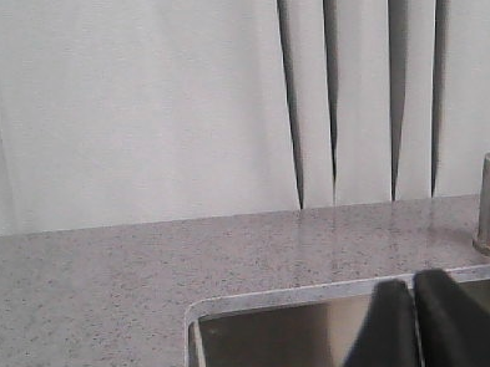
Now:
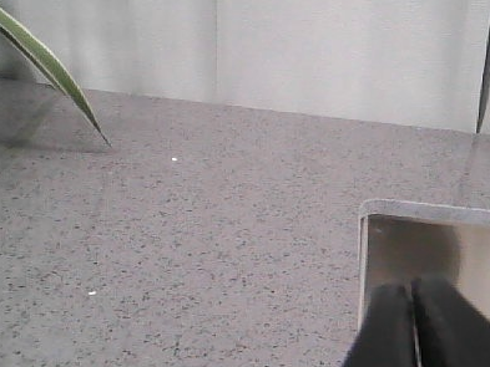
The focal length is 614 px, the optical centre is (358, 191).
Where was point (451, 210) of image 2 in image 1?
[282, 294]
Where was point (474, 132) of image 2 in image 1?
[298, 209]
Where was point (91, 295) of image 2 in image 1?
out of view
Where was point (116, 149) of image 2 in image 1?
out of view
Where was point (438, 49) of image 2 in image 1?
[243, 138]
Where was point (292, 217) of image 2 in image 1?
[110, 342]
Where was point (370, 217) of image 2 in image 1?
[201, 320]
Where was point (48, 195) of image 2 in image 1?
out of view
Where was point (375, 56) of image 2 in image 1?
[183, 155]
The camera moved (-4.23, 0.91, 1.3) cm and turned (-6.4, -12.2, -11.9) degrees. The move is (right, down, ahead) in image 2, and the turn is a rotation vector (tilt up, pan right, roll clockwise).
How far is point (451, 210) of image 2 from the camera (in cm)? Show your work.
Match in image 1: (282, 294)
Lens distortion: small
With the camera's turn undone = (282, 294) rotated by (6.4, 12.2, 11.9) degrees = (400, 220)
Disparity in x = 400 - 451 = -51 px
Pixels from centre = 400 - 358 = 42 px
Depth = (focal length · move right - pixels from centre · move ahead) / disparity = (614 · (-4.23) - 42 · 1.3) / (-51) = (-2597.22 - 54.6) / (-51) = -2651.82 / (-51) = 52.0 cm
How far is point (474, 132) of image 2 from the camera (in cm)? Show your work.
Match in image 1: (298, 209)
Lens distortion: small
With the camera's turn undone = (298, 209) rotated by (6.4, 12.2, 11.9) degrees = (433, 141)
Disparity in x = 433 - 474 = -41 px
Pixels from centre = 433 - 358 = 75 px
Depth = (focal length · move right - pixels from centre · move ahead) / disparity = (614 · (-4.23) - 75 · 1.3) / (-41) = (-2597.22 - 97.5) / (-41) = -2694.72 / (-41) = 65.7 cm
